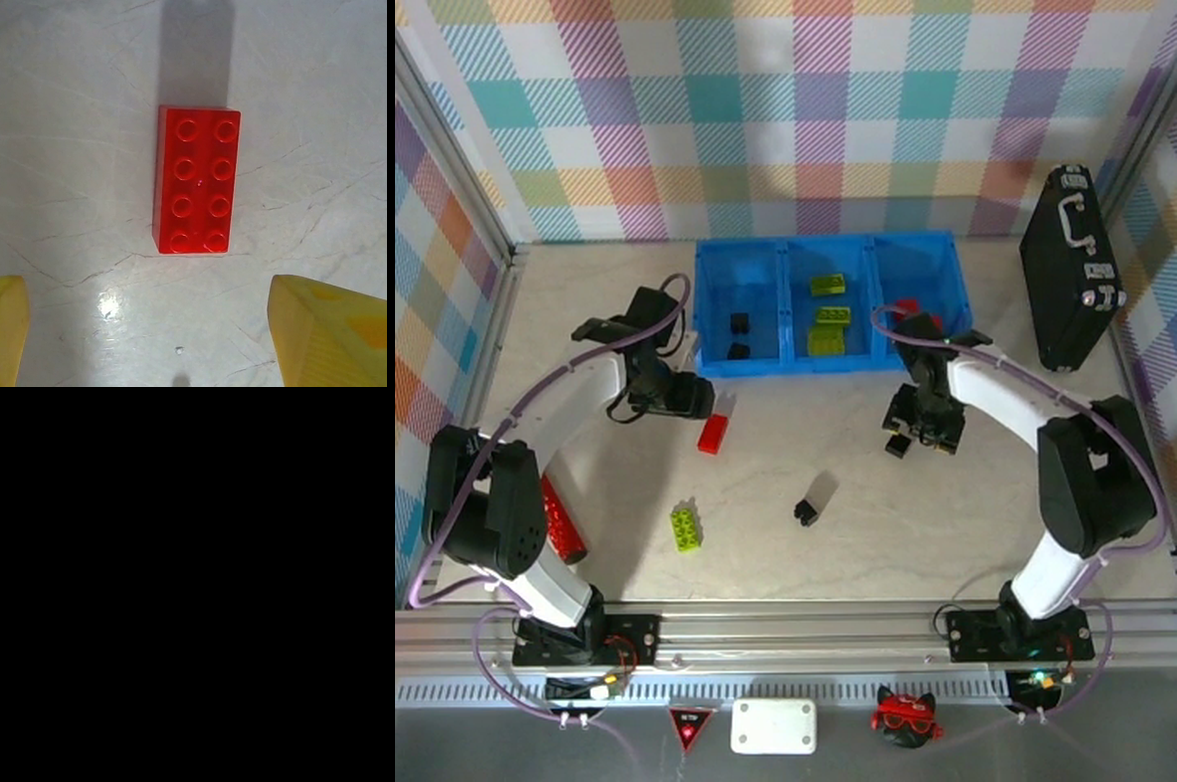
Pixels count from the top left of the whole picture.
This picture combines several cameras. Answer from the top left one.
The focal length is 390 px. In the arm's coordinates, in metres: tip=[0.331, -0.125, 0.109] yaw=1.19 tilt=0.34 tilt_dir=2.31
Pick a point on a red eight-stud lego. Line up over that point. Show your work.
Red eight-stud lego: at (196, 179)
Spot straight below the gripper: (116, 197)
Error right in the image ≈ 0.032 m
Error up in the image ≈ 0.012 m
Image right, in the arm's axes = (cos(yaw), sin(yaw)) = (cos(1.19), sin(1.19)) = (0.372, 0.928)
Image up, in the arm's axes = (-sin(yaw), cos(yaw)) = (-0.928, 0.372)
Move = error right × image right + error up × image up = 0.032 × (0.372, 0.928) + 0.012 × (-0.928, 0.372) = (0.001, 0.034) m
Goal = tip + move = (0.331, -0.125) + (0.001, 0.034) = (0.332, -0.091) m
Length of the move = √(0.001² + 0.034²) = 0.034 m
Lined up before the move (within 0.02 m)? 0.034 ≥ 0.02, so no
